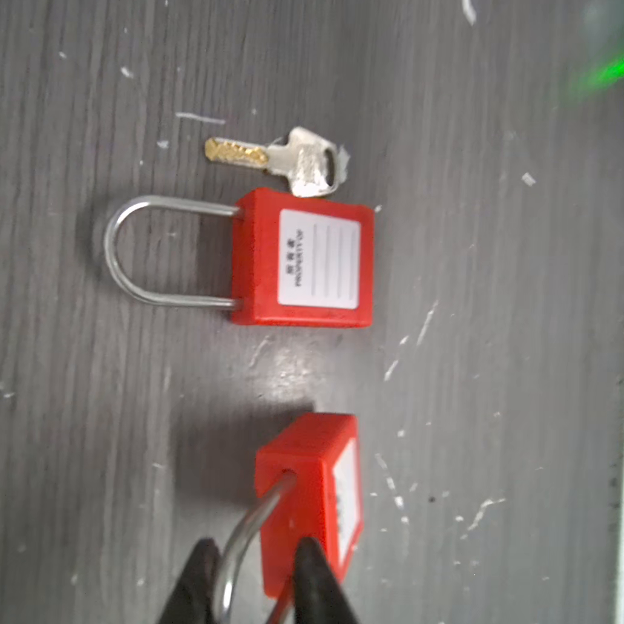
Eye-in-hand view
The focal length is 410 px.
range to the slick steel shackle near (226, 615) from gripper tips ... 1.7 centimeters
